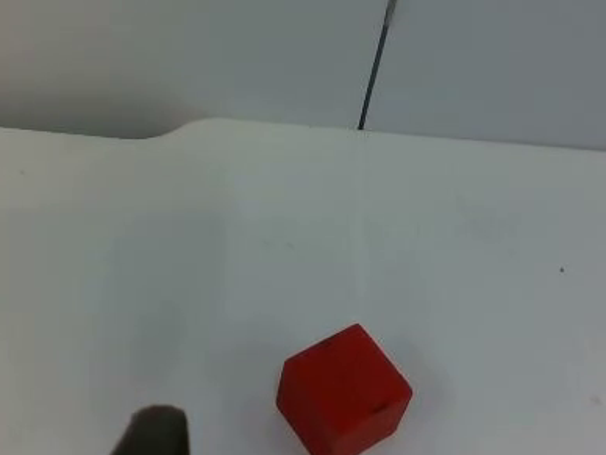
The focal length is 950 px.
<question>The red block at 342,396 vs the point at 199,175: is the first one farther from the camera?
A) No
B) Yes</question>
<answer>A) No</answer>
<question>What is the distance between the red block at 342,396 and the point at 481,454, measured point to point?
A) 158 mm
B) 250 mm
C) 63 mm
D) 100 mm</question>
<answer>D) 100 mm</answer>
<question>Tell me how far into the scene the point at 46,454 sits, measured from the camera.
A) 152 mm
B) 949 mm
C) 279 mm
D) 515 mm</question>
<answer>D) 515 mm</answer>
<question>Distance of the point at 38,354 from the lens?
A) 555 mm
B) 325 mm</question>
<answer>A) 555 mm</answer>
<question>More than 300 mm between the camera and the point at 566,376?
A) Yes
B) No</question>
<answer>A) Yes</answer>
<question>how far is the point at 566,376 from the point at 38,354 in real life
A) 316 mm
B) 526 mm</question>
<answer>A) 316 mm</answer>
